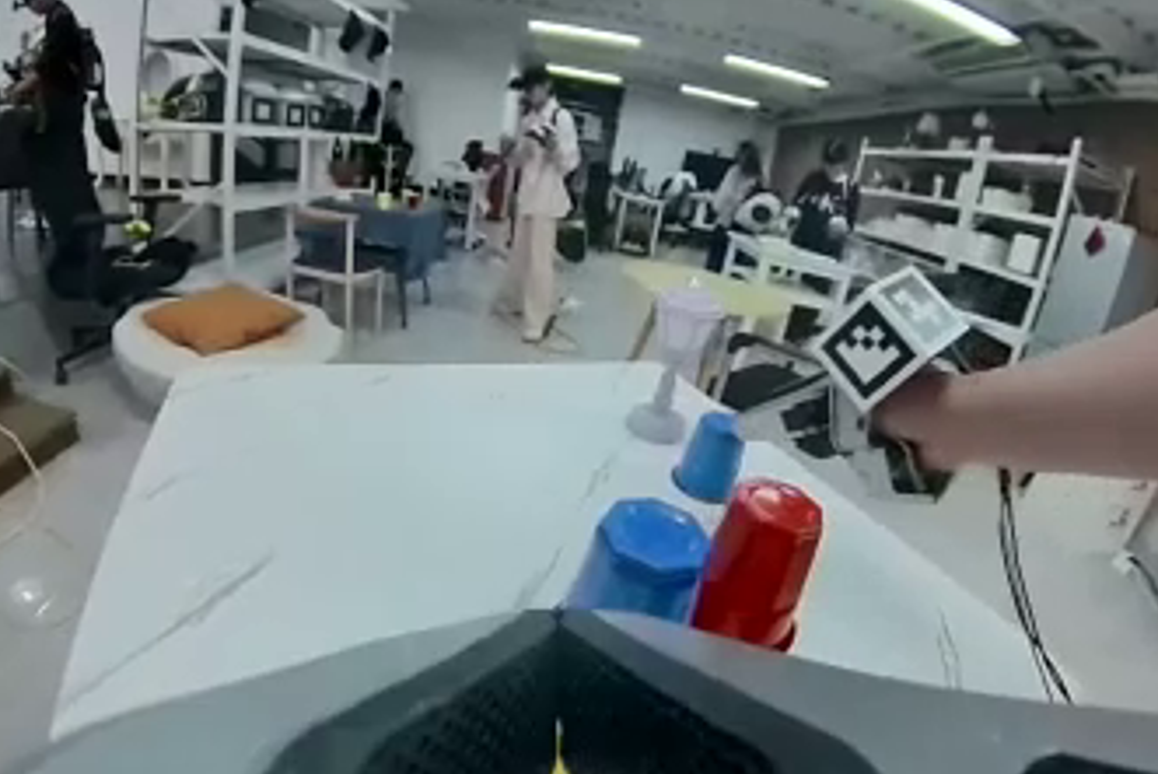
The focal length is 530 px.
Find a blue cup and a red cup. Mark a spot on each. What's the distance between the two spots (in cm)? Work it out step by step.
Blue cup: at (645, 555), depth ~ 19.4 cm
Red cup: at (771, 527), depth ~ 23.4 cm
Offset in the image plane ~ 6.9 cm
Depth offset = 23.4 - 19.4 = 4.0 cm
Distance = sqrt(offset in the image plane**2 + depth offset**2) = sqrt(6.9**2 + 4.0**2) = 8.0 cm
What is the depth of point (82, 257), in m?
1.63
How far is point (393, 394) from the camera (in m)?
0.61
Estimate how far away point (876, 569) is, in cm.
43.5
